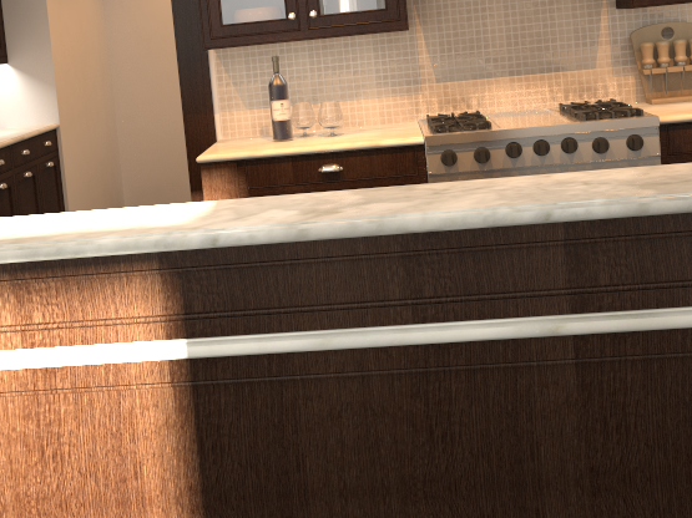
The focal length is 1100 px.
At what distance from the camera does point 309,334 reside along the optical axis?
1870 mm

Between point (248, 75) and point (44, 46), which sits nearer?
point (248, 75)

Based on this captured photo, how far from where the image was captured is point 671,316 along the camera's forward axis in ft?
6.02

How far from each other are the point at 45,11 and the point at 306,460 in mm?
5724

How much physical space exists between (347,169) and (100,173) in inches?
158

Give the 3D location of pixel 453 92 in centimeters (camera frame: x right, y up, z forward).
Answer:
(49, 76, 506)

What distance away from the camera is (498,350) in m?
1.87

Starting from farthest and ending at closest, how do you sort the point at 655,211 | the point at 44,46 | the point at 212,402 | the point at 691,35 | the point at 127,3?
the point at 127,3
the point at 44,46
the point at 691,35
the point at 212,402
the point at 655,211

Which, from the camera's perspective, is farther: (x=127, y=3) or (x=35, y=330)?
(x=127, y=3)

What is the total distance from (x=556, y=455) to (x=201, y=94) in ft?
11.5

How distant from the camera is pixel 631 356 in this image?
1.87 m

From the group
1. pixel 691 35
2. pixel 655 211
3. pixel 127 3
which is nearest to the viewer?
pixel 655 211

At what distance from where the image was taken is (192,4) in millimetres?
4990

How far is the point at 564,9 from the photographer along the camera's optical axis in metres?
4.96

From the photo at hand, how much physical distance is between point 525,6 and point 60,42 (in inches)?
141

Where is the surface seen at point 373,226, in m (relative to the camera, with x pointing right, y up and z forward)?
(0.04, 0.05, 1.82)

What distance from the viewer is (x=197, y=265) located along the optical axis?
1.86 m

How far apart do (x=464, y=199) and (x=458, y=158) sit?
8.49ft

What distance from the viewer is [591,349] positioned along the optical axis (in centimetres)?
187

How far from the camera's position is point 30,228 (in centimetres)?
199

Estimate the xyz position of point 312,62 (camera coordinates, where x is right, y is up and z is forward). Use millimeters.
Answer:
(-151, 902, 5043)

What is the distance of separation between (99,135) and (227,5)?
3.67m

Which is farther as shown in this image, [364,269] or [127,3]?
[127,3]
